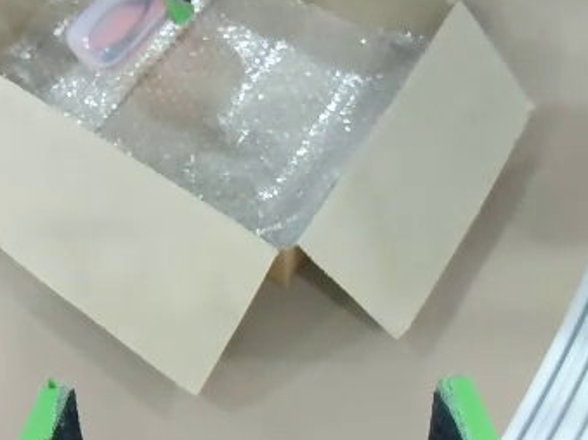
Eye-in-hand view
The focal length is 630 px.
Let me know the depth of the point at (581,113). approximately 56.2 centimetres
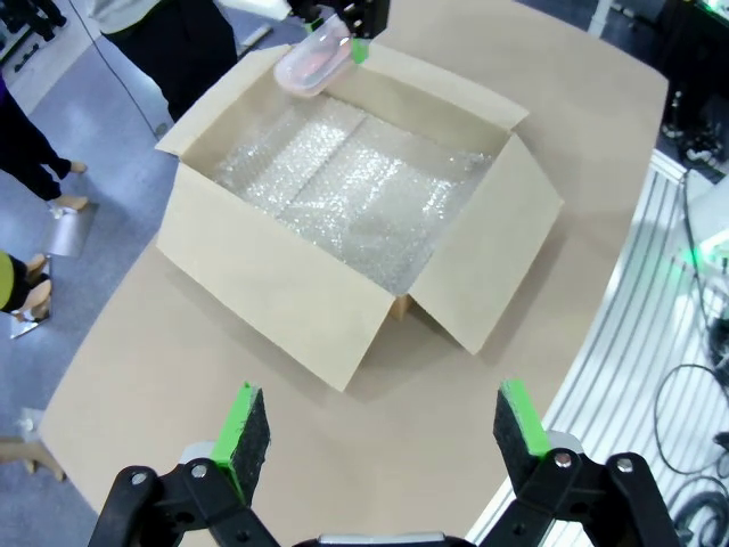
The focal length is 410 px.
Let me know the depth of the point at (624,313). approximately 62.5 centimetres
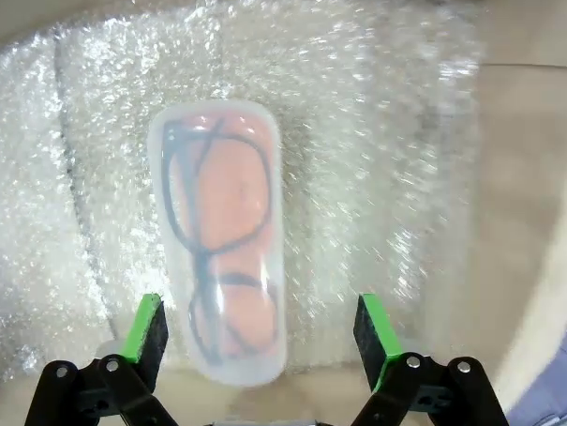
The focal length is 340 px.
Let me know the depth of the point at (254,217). approximately 16.5 centimetres
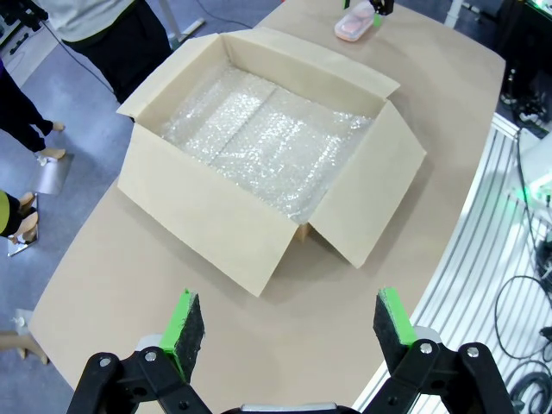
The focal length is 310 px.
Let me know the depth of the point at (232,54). approximately 59.8 centimetres
